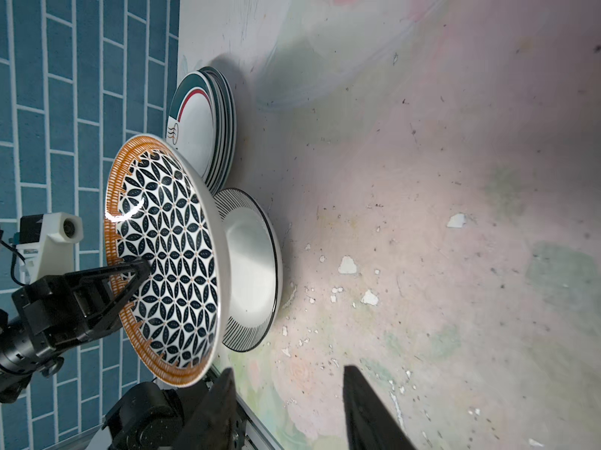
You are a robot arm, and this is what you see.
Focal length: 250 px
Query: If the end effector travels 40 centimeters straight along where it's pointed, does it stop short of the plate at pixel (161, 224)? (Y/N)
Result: N
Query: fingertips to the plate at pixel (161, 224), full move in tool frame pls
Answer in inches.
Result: 5.2 to the left, 0.9 down, 7.1 forward
